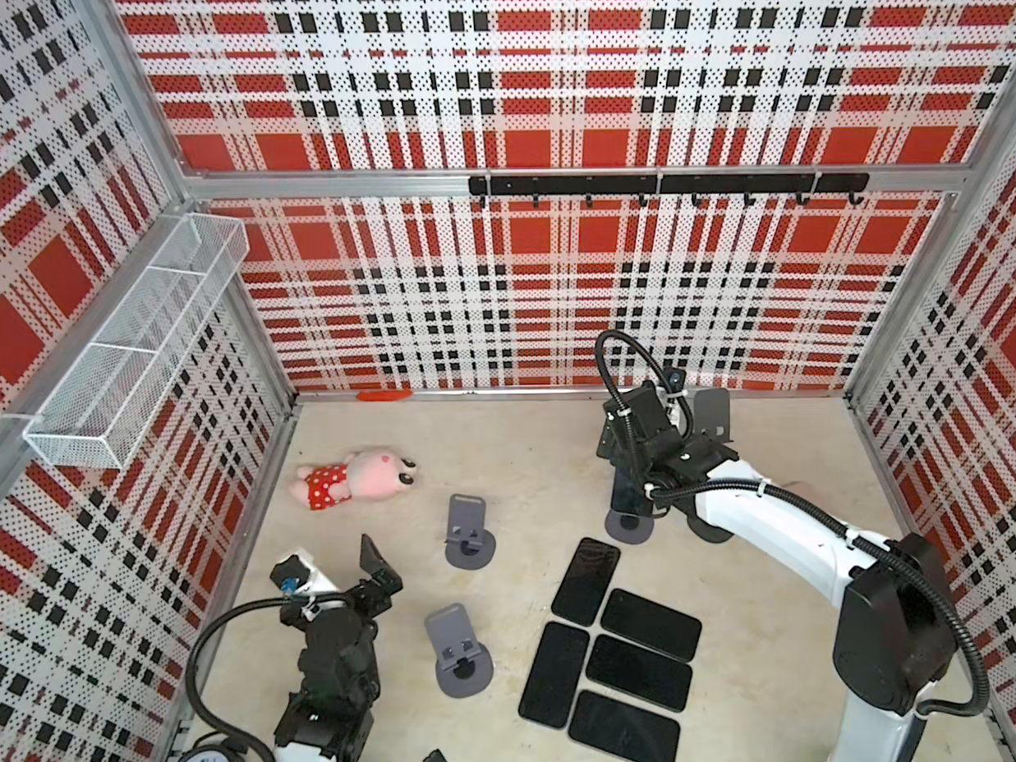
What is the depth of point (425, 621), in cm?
81.6
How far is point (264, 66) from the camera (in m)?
0.805
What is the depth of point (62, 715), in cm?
69.8
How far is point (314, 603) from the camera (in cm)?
67.3
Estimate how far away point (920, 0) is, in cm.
75.3
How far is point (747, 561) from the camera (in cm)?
99.8
